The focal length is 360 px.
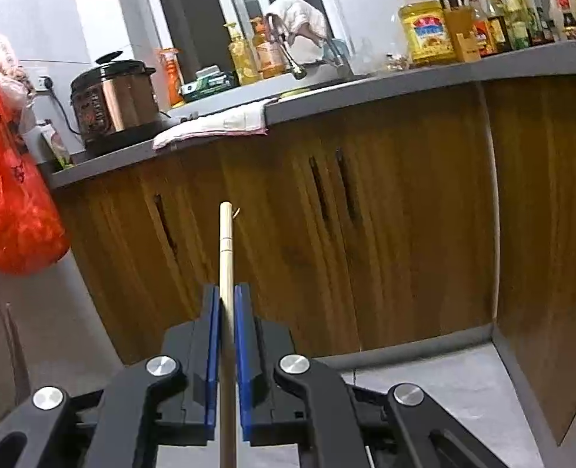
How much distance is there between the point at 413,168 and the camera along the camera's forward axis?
2.600 feet

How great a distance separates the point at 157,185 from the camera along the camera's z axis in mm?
868

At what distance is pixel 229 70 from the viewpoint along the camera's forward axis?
4.432ft

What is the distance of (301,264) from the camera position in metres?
0.906

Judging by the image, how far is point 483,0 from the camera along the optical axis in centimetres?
80.6

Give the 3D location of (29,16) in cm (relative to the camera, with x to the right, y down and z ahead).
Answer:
(-85.1, -74.7, 83.1)

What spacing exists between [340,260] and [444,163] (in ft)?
1.123

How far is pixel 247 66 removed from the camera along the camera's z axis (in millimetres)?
1277

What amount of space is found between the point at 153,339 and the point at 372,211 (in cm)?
76.3

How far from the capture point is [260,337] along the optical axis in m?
0.098

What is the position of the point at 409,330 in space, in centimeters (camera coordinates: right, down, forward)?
(34.6, 26.8, 95.1)

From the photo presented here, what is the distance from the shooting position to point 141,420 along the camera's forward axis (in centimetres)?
5.9

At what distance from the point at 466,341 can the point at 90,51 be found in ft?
5.506

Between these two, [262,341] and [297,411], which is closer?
[297,411]

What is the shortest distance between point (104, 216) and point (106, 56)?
51.8 centimetres

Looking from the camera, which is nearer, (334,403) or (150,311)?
(334,403)

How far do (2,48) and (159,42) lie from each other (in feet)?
2.834

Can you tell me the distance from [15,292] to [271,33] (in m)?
1.057

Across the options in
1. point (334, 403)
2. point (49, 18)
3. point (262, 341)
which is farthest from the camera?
point (49, 18)

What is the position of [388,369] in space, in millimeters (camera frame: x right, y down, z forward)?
(313, 404, 1009)

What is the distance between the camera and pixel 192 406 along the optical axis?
0.235 feet

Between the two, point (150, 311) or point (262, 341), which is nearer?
point (262, 341)

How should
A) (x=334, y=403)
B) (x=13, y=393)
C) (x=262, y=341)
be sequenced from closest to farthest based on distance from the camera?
(x=334, y=403), (x=262, y=341), (x=13, y=393)
